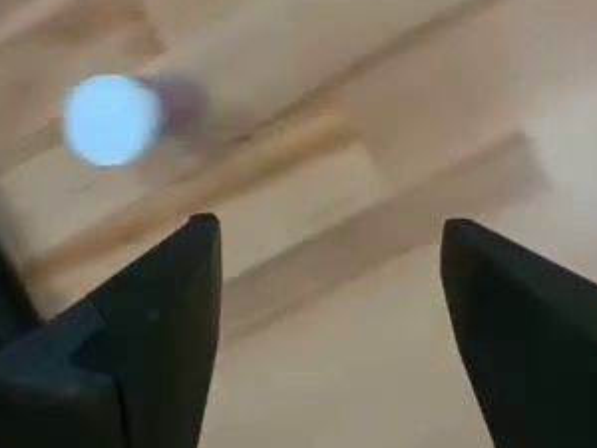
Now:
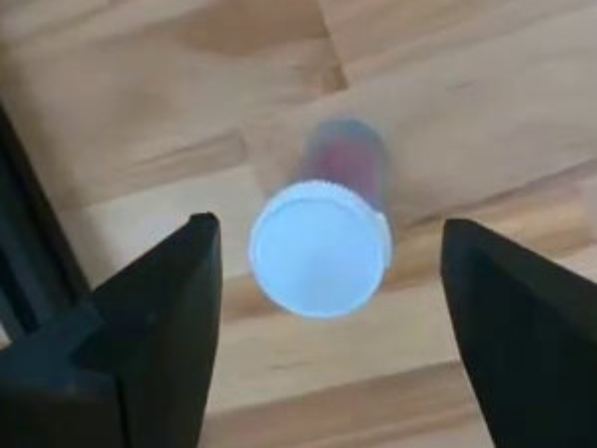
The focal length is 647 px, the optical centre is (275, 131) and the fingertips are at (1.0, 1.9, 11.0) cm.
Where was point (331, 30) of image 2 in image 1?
[148, 12]
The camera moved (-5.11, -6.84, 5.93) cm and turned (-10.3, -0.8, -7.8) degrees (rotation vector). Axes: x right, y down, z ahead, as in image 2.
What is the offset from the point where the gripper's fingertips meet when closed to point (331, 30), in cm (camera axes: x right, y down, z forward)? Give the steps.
Same point in image 1: (148, 12)
Lens distortion: small
Without the rotation = (148, 12) rotated by (10.3, 0.8, 7.8) degrees = (177, -130)
Parallax in y = -130 - 30 = -160 px
Pixels from centre = -130 - 131 = -261 px
Depth = (focal length * move down - pixels from centre * move ahead) / parallax = (647 * (-6.84) - (-261) * 5.93) / (-160) = (-4425.48 - (-1547.73)) / (-160) = -2877.75 / (-160) = 18.0 cm
Right of the camera = (x - centre x) * depth / focal length = (331 - 275) * 18.0 / 647 = 1.6 cm
Down from the camera = (y - centre y) * depth / focal length = (30 - 131) * 18.0 / 647 = -2.8 cm
From the fingertips = (right, down, depth) - fingertips = (1.6, -2.8, 18.0) - (1.0, 1.9, 11.0) = (0.6, -4.7, 7.0) cm
Between the fingers? no
